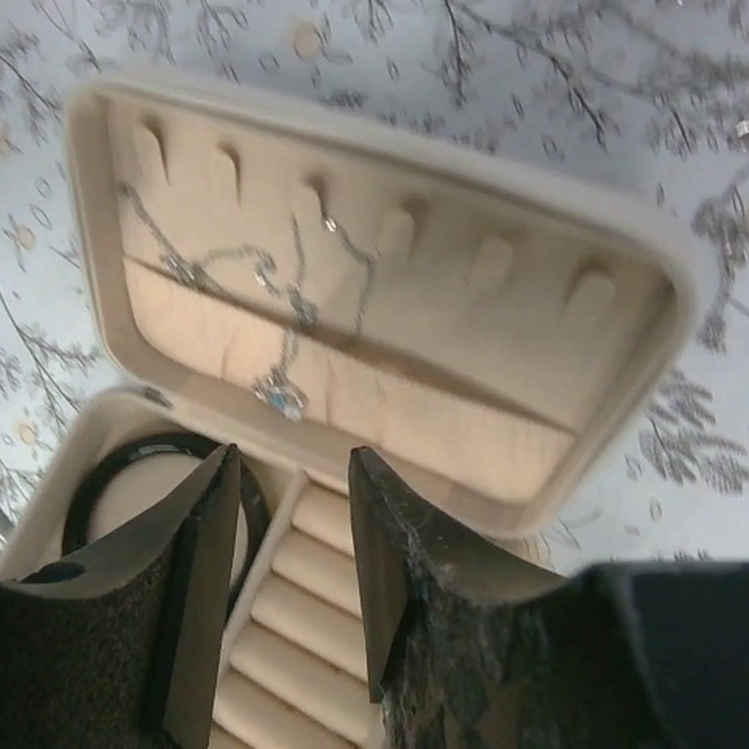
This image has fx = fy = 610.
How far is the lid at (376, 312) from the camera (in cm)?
16.3
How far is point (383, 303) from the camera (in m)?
0.167
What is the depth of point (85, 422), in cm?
22.0
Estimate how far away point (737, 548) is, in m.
0.180
